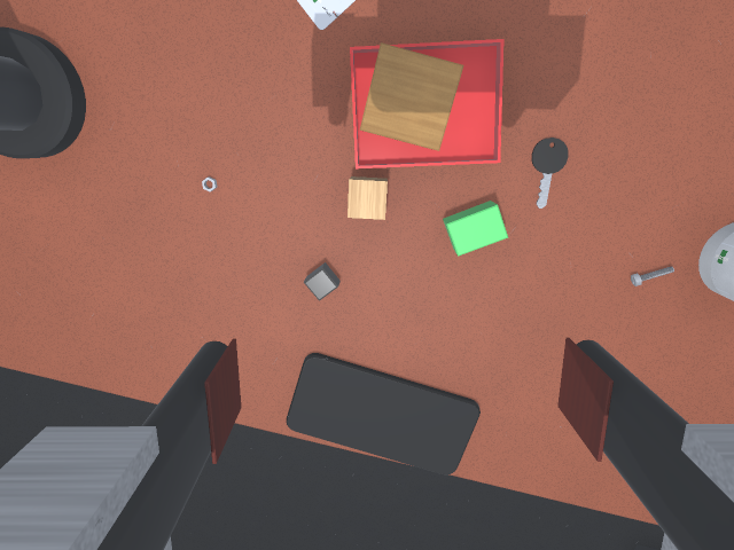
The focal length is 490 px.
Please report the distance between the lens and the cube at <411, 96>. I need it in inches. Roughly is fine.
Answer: Measured from the camera, the cube at <411, 96> is 12 in away.
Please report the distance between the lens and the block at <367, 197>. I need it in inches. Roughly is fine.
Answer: Measured from the camera, the block at <367, 197> is 14 in away.
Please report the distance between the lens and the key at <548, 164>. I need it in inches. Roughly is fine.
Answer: Measured from the camera, the key at <548, 164> is 15 in away.
